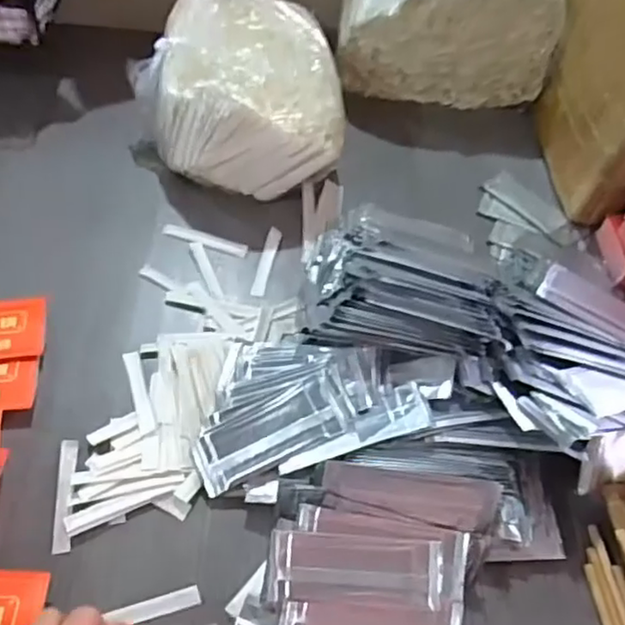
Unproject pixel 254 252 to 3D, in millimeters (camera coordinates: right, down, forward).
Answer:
(-61, -60, 662)

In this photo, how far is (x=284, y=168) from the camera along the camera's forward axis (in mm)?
664

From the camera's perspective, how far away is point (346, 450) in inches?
19.15

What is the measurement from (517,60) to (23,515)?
739 mm

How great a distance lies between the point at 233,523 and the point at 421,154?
520 mm

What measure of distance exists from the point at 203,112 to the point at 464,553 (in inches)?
18.43

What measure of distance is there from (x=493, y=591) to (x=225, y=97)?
49.8 centimetres

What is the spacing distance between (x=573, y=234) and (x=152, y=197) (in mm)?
462

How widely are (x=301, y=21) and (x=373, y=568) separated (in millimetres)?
615

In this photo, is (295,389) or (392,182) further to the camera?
(392,182)

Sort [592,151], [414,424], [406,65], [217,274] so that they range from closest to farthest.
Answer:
[414,424], [217,274], [592,151], [406,65]

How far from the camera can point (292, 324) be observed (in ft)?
1.976

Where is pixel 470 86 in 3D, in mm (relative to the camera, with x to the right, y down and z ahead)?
(194, -280, 840)

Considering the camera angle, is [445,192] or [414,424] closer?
[414,424]

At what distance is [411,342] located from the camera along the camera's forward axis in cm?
52.1

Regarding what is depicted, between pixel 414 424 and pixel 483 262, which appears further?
pixel 483 262

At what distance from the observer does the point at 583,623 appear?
483mm

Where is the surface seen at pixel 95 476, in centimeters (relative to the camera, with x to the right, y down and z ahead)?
(-17.3, 13.1, 48.9)

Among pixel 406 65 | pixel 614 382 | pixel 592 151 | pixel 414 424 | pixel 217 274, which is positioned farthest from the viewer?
pixel 406 65

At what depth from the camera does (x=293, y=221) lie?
0.691 metres

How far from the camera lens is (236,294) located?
0.628 meters

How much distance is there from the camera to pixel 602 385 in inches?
20.83

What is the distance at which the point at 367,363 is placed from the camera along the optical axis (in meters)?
0.520
